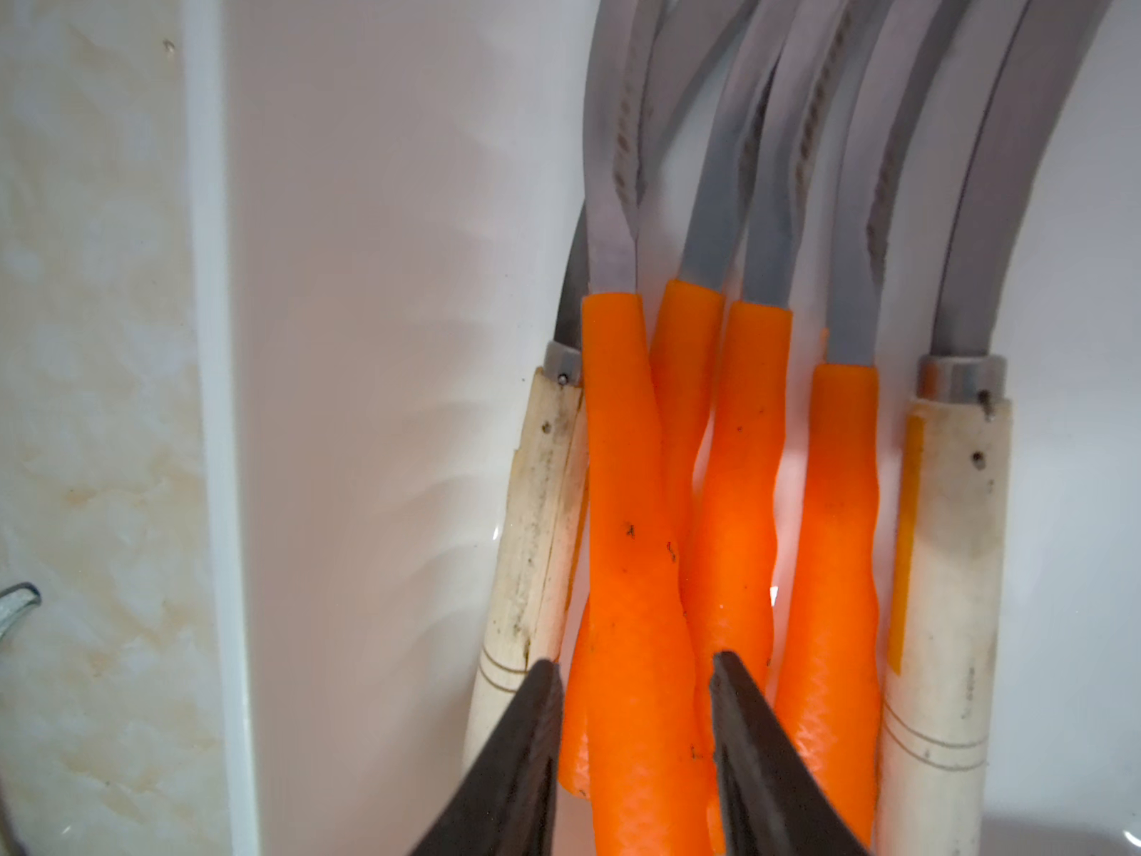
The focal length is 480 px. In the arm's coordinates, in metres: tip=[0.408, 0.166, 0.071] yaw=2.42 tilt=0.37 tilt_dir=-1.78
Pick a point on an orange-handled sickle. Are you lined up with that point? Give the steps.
Orange-handled sickle: pixel (826, 688)
Where the gripper would land: (655, 635)
Error right in the image ≈ 0.042 m
Error up in the image ≈ -0.015 m
Image right, in the arm's axes = (cos(yaw), sin(yaw)) = (cos(2.42), sin(2.42)) = (-0.751, 0.661)
Image up, in the arm's axes = (-sin(yaw), cos(yaw)) = (-0.661, -0.751)
Move = error right * image right + error up * image up = 0.042 * (-0.751, 0.661) + (-0.015) * (-0.661, -0.751) = (-0.022, 0.039) m
Target = tip + move = (0.408, 0.166) + (-0.022, 0.039) = (0.386, 0.205) m
Length of the move = sqrt((-0.022)^2 + 0.039^2) = 0.045 m
Lined up (within 0.02 m)? 0.045 >= 0.02, so no
